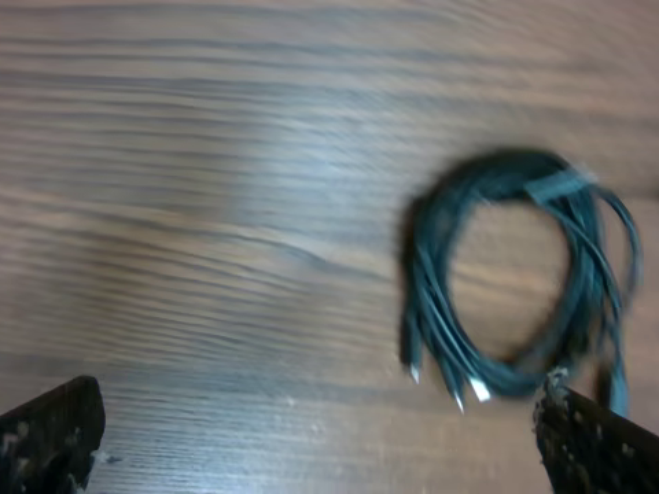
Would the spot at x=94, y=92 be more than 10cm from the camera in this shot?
Yes.
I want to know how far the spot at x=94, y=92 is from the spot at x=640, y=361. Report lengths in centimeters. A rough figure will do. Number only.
33
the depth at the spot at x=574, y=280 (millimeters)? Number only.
251
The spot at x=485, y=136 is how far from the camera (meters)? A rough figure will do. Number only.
0.23
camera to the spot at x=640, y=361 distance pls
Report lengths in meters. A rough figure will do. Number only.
0.27
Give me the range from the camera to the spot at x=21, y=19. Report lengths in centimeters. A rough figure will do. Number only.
19
